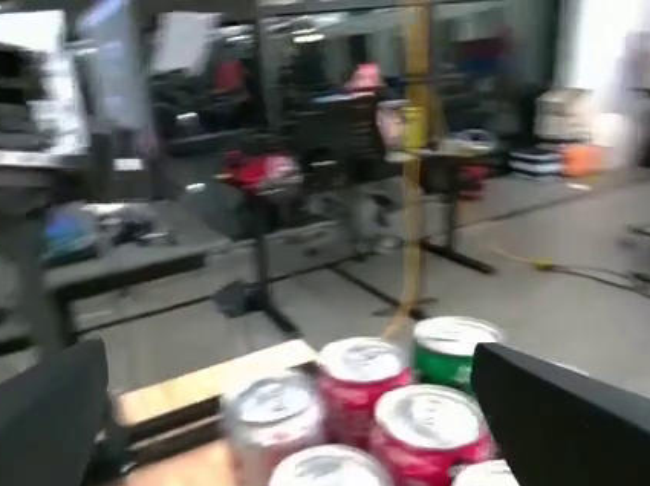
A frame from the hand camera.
Question: With the picture turned half a revolution, where would the red-and-white can at 432,437 lie relative to the gripper, right or left?
Answer: left

Question: Copying the photo's arrangement of the red-and-white can at 432,437 and the silver can at 271,404 onto a shelf, which side would the red-and-white can at 432,437 occupy, right or left?
Answer: right

